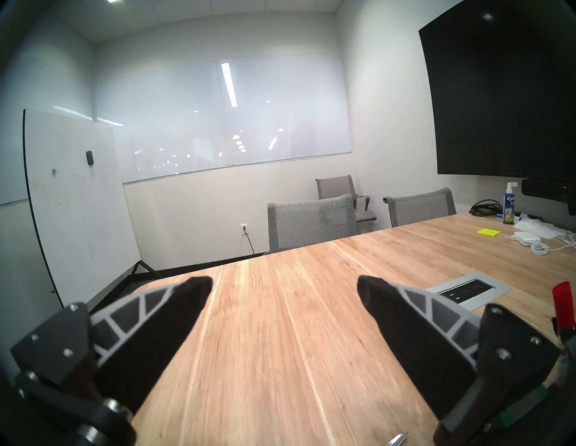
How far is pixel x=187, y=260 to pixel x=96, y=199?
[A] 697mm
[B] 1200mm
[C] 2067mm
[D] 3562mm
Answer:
B
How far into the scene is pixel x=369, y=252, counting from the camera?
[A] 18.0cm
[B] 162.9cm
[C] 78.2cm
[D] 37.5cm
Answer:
C
